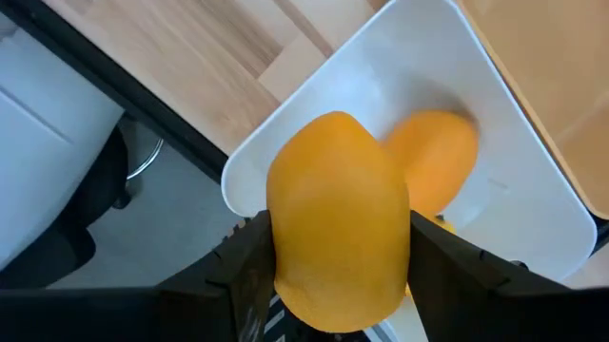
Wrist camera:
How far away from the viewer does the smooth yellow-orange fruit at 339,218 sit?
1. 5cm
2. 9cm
2

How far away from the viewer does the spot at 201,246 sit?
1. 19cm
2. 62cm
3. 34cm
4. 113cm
4

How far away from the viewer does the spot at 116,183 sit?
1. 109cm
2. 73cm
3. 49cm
3

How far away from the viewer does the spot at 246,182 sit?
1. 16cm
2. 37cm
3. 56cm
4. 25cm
1

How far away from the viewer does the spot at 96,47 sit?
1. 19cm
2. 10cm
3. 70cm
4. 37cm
1

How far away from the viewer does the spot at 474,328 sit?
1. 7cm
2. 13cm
1

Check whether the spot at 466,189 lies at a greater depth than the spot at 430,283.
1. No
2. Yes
2

